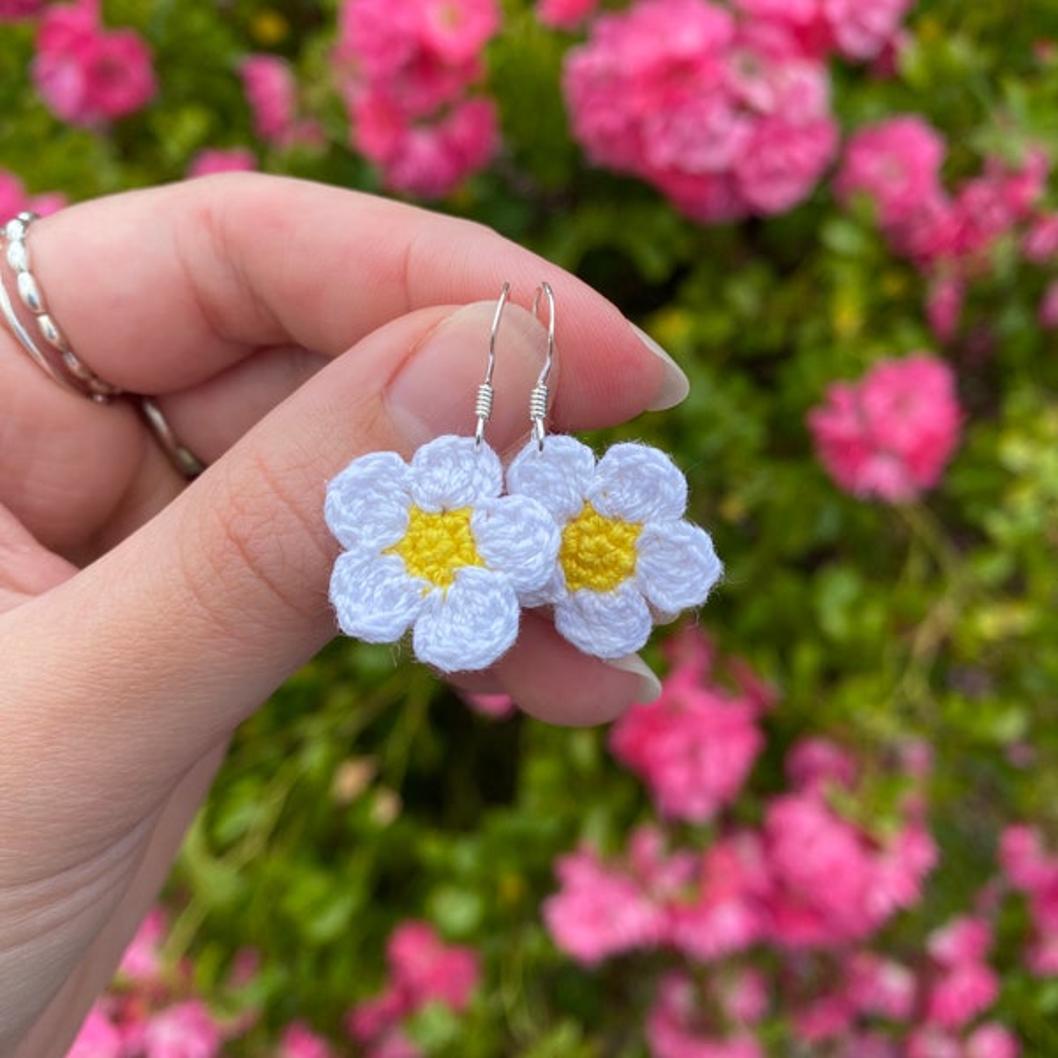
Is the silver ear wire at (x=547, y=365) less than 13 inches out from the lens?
Yes
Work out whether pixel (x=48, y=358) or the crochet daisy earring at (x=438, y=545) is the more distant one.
pixel (x=48, y=358)
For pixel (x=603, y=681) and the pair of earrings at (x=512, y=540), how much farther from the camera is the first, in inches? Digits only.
1.7
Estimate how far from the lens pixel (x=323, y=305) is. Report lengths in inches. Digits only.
7.4
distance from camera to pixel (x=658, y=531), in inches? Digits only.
5.8
